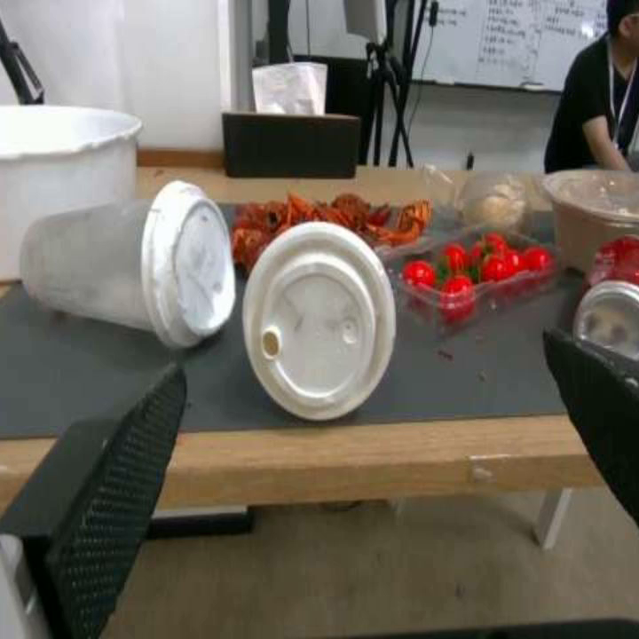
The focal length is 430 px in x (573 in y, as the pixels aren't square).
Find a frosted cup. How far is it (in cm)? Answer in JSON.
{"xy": [145, 264], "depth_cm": 26.9}
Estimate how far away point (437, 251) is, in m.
0.443
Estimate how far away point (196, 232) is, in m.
0.297
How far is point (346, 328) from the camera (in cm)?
24.2
